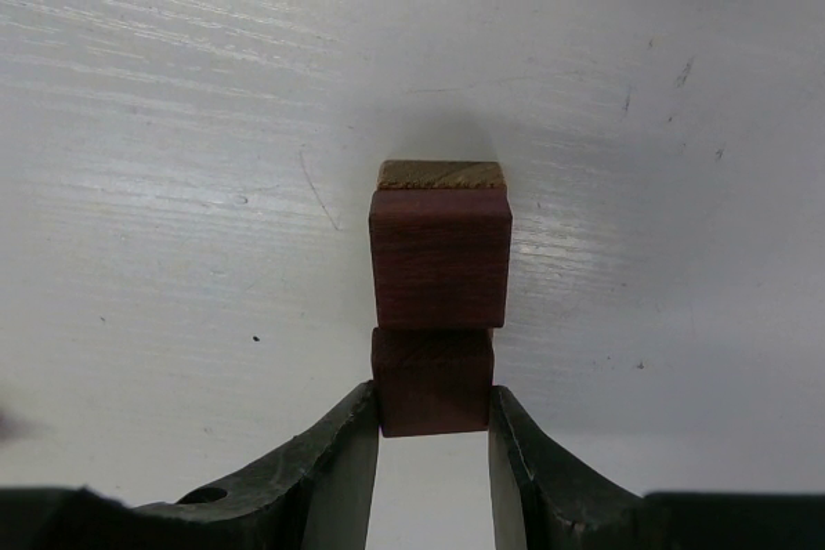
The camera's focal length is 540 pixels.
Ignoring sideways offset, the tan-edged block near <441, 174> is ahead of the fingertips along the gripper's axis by 2.8 centimetres.
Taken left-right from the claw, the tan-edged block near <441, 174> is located 0.3 centimetres right.
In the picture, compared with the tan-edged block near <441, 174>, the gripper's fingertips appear lower.
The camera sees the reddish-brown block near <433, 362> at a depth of 13.2 centimetres.
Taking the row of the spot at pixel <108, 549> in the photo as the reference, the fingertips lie above it.
